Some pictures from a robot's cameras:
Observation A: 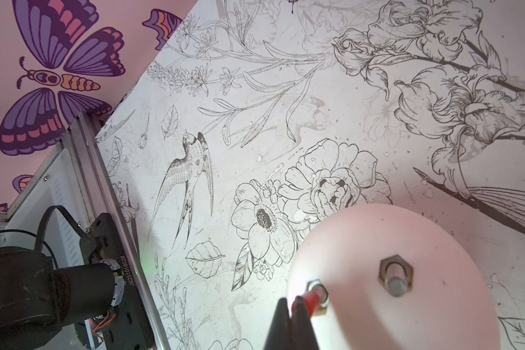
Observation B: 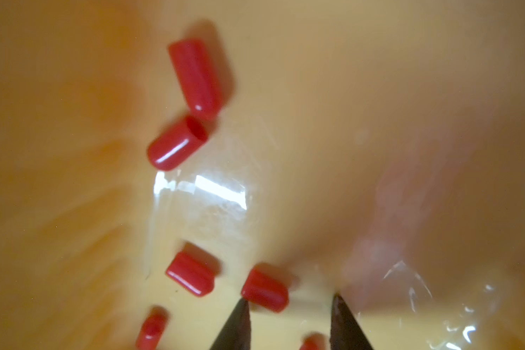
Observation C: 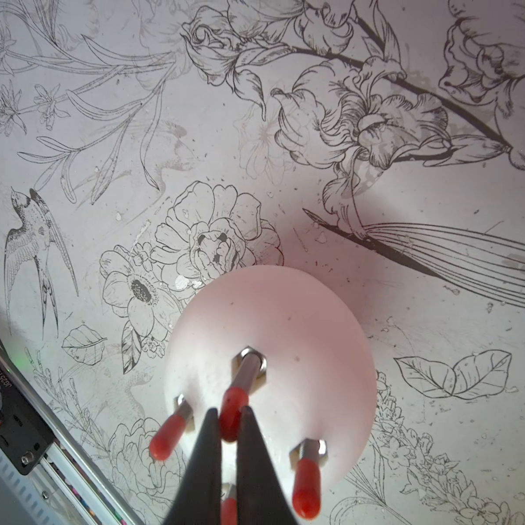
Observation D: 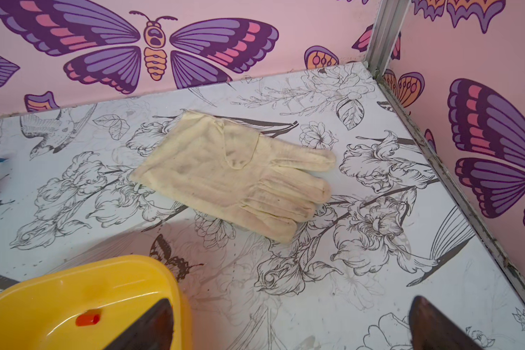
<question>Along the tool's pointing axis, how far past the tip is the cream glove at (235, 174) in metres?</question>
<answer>approx. 0.223 m</answer>
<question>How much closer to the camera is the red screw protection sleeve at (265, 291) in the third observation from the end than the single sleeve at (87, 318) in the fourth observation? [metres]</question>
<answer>0.134 m</answer>
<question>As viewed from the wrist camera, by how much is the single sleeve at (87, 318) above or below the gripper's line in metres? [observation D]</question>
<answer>0.124 m down</answer>
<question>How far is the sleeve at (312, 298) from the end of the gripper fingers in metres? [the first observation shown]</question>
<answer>approx. 0.021 m</answer>
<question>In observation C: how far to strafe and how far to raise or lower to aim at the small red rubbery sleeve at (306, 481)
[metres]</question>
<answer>0.028 m to the right; 0.025 m down</answer>
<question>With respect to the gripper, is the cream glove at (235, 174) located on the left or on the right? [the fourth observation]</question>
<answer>left</answer>
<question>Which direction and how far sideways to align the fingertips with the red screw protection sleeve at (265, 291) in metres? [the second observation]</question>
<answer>0.009 m to the left</answer>
